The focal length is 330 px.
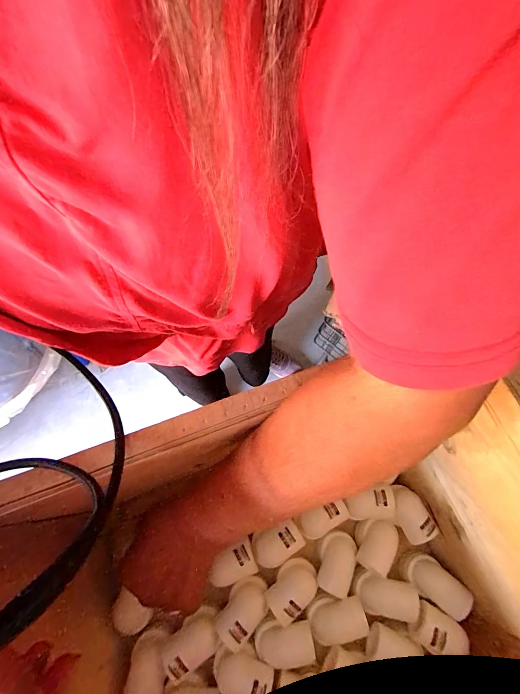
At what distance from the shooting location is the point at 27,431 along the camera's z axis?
105.3cm

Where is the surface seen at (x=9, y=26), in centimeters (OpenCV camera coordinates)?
(-7.3, -9.3, 9.8)

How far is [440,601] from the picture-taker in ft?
1.087

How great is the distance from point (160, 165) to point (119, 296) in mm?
100

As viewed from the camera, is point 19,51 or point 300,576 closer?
point 19,51

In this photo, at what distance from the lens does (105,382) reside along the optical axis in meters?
1.115

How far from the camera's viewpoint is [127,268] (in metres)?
0.165

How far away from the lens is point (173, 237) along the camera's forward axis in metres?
0.157

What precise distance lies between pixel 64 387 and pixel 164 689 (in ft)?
3.348

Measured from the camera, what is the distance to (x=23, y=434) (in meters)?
1.046

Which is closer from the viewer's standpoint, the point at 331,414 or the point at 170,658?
the point at 331,414

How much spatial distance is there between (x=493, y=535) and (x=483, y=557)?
37mm

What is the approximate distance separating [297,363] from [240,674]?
2.887 feet

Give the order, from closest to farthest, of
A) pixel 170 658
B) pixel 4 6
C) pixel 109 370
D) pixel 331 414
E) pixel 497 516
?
pixel 4 6, pixel 331 414, pixel 497 516, pixel 170 658, pixel 109 370

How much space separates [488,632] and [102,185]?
1.543ft

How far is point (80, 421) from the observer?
108.7 cm

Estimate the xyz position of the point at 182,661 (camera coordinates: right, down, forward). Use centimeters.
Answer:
(-7.0, 28.3, 30.1)

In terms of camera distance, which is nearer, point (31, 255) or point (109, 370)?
point (31, 255)

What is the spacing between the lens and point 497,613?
0.307 metres

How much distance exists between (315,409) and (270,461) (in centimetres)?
4.7

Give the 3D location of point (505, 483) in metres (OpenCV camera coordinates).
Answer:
(0.183, 0.102, 0.248)

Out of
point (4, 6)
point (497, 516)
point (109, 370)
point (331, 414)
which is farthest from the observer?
point (109, 370)

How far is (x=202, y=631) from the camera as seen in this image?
0.315m
